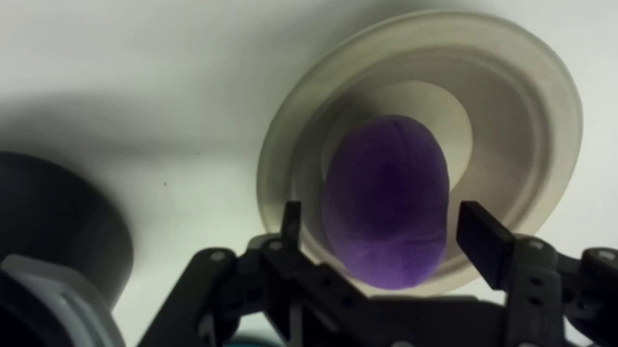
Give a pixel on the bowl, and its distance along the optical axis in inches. column 562, row 115, 6.3 inches
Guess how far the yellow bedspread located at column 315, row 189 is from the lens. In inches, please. Can't see any yellow bedspread
